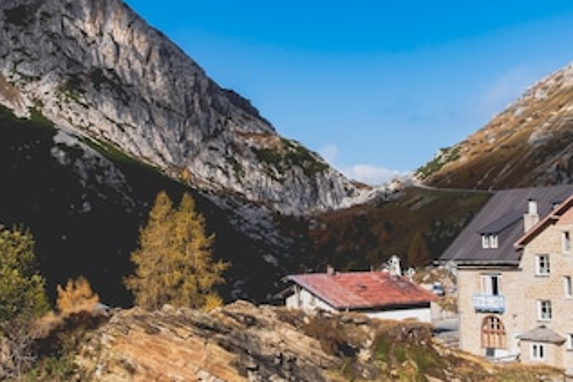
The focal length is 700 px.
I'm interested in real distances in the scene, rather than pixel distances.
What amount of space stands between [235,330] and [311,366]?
404 cm

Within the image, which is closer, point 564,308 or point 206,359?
point 206,359

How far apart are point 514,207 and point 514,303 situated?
378 inches

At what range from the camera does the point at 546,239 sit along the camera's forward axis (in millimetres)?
54159

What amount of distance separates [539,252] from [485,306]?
20.1 feet

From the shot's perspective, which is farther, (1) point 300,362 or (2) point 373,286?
(2) point 373,286

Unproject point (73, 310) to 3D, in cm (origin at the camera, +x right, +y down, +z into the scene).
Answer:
(-1131, 635, 3632)

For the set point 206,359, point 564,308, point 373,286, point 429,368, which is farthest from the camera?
point 373,286

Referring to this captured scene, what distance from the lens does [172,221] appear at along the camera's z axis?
7673 cm

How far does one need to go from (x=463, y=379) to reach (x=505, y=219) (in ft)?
87.2

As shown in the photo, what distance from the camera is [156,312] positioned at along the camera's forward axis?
33452mm

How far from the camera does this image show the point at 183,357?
1124 inches

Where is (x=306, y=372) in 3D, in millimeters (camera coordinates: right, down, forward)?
(890, 8447, 32507)

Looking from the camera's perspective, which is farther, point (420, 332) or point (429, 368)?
point (420, 332)

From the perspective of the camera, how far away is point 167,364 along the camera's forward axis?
2818cm

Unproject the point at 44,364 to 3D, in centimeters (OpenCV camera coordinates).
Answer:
(-1070, 768, 3014)

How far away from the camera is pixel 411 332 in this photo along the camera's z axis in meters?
41.3

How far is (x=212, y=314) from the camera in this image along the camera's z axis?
38105mm

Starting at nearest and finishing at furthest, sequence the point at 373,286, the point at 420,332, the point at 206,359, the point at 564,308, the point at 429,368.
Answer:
the point at 206,359
the point at 429,368
the point at 420,332
the point at 564,308
the point at 373,286

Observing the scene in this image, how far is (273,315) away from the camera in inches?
1645

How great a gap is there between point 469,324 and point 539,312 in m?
6.12

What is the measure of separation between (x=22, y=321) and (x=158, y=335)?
32.2 ft

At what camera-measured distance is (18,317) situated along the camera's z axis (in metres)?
35.7
